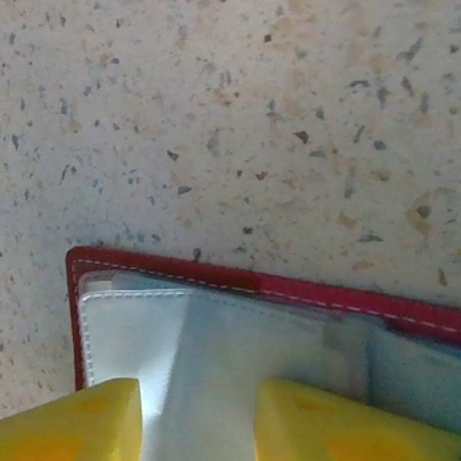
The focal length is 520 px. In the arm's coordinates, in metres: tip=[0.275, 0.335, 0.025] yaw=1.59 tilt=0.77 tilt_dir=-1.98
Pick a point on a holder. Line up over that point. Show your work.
Holder: pixel (322, 296)
Where the gripper would land: (233, 382)
Error right in the image: about 0.016 m
Error up in the image: about 0.020 m
Image right, in the arm's axes = (cos(yaw), sin(yaw)) = (cos(1.59), sin(1.59)) = (-0.019, 1.000)
Image up, in the arm's axes = (-sin(yaw), cos(yaw)) = (-1.000, -0.019)
Move = error right * image right + error up * image up = 0.016 * (-0.019, 1.000) + 0.020 * (-1.000, -0.019) = (-0.020, 0.016) m
New position = tip + move = (0.275, 0.335) + (-0.020, 0.016) = (0.255, 0.351) m
Length of the move = sqrt((-0.020)^2 + 0.016^2) = 0.026 m
Already lined up (within 0.02 m)? 0.026 >= 0.02, so no
